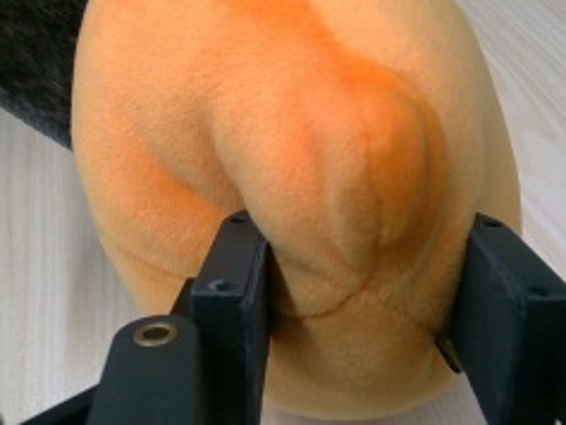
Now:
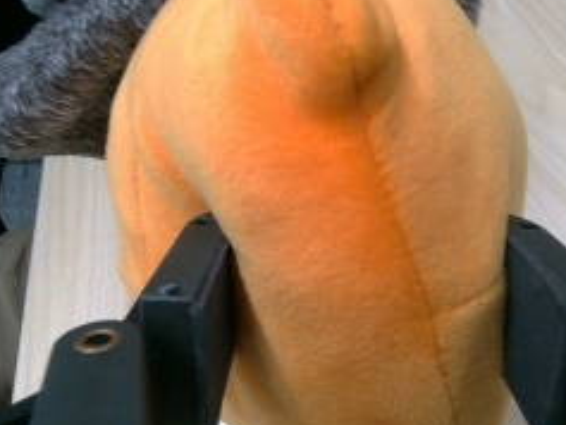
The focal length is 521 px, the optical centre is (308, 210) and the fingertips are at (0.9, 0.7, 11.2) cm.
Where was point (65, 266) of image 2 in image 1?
[14, 283]
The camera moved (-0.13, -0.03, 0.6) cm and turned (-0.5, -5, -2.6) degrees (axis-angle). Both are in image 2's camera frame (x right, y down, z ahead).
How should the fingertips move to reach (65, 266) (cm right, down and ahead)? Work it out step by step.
Same point in image 1: (14, 283)
Lens distortion: small
Without the rotation = (14, 283) rotated by (0.5, 5, 2.6) degrees = (69, 263)
Shift in x = 69 - 65 = 4 px, too small to triangulate
Depth by eye ~ 21.9 cm
Right of the camera = (x - centre x) * depth / focal length = (65 - 308) * 21.9 / 521 = -10.2 cm
Down from the camera = (y - centre y) * depth / focal length = (266 - 210) * 21.9 / 521 = 2.4 cm
Offset = (right, down, depth) - fingertips = (-10.2, 2.4, 21.9) - (0.9, 0.7, 11.2) = (-11.1, 1.7, 10.7) cm
Would the fingertips close on that exact spot? no
